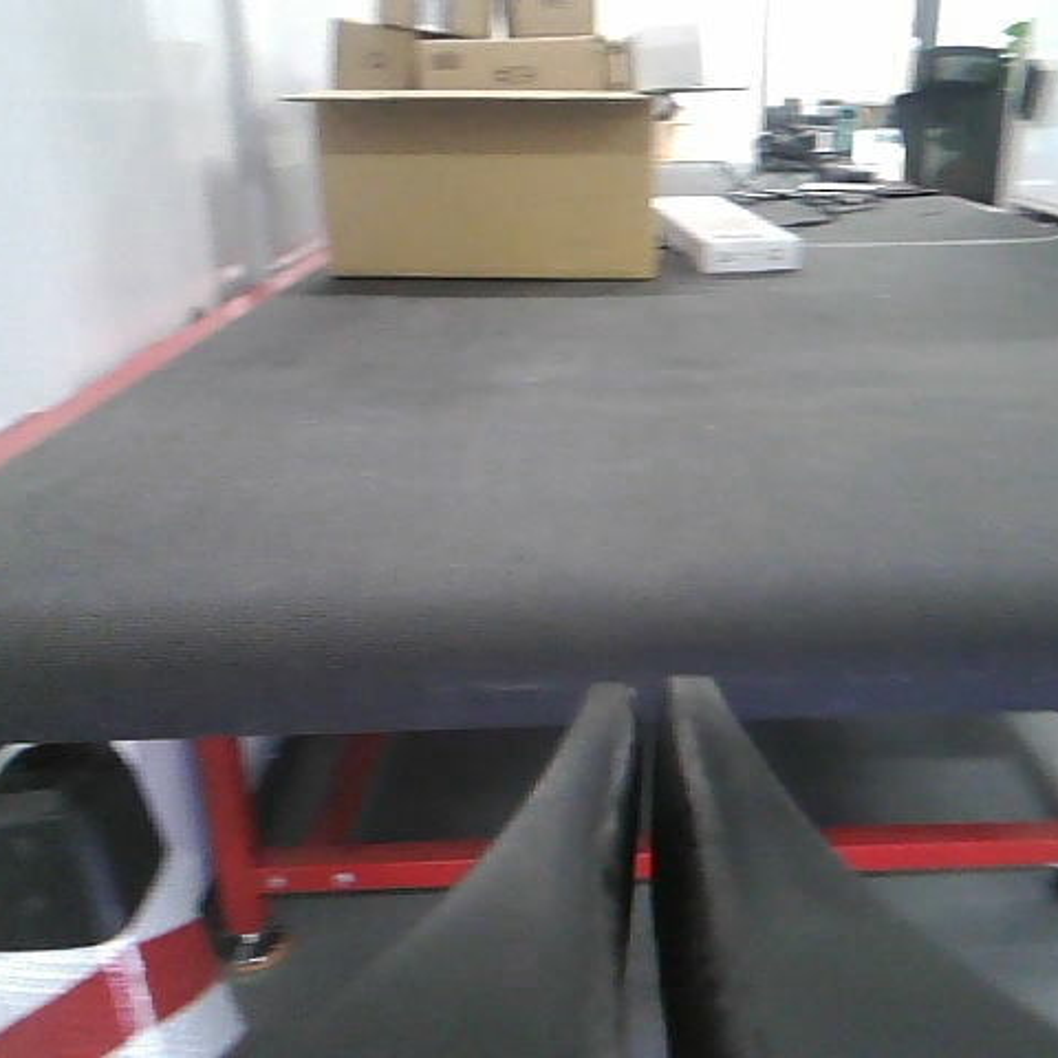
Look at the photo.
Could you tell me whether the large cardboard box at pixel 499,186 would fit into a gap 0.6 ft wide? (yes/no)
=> No.
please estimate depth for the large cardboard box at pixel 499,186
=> 5 ft.
